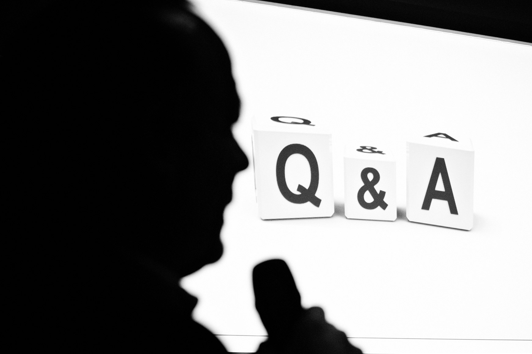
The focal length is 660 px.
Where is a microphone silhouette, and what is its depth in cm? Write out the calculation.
Location: (276, 298)
Endpoints: (269, 260), (284, 339)
Size in pixels = √((284 − 269)² + (339 − 260)²) = 80 px
Actual size ≈ 11.0 cm
Depth = focal length × actual size / size in pixels = 660 × 11.0 / 80 = 90.8 cm
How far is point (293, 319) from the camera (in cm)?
89.3
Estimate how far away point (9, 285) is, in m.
0.707
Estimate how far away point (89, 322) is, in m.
0.710
